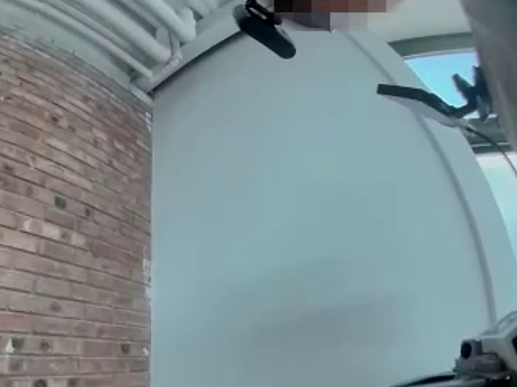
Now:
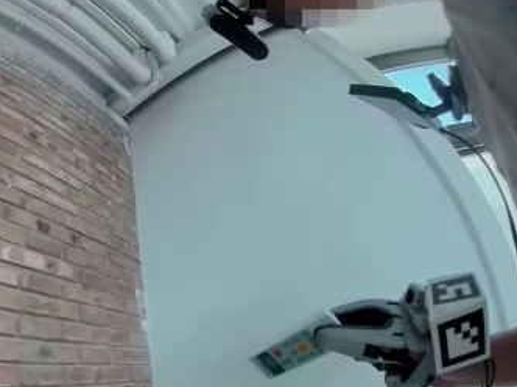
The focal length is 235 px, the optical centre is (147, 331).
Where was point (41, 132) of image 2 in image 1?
[62, 116]
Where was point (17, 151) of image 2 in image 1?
[39, 135]
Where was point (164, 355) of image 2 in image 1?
[162, 320]
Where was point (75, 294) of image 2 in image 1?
[85, 261]
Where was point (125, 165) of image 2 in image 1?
[144, 141]
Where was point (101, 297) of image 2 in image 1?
[109, 265]
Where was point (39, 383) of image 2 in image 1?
[48, 331]
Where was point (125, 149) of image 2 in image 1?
[146, 126]
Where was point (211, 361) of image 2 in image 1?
[200, 328]
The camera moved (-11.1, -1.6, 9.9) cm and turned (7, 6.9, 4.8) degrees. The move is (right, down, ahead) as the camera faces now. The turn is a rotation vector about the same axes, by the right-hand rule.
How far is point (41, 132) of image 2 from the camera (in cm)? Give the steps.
Same point in image 1: (62, 116)
Lens distortion: too large to triangulate
Depth by eye ≈ 64.8 cm
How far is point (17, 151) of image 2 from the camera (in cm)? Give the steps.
Same point in image 1: (39, 135)
Lens distortion: too large to triangulate
Depth by eye ≈ 56.9 cm
